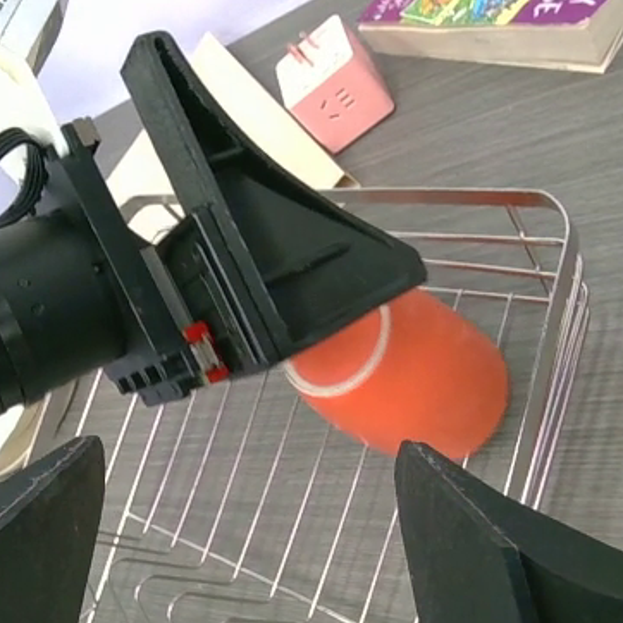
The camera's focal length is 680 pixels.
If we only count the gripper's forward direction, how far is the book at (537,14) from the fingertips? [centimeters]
About 33.9 cm.

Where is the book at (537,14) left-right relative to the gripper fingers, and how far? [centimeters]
Right 16.8 cm.

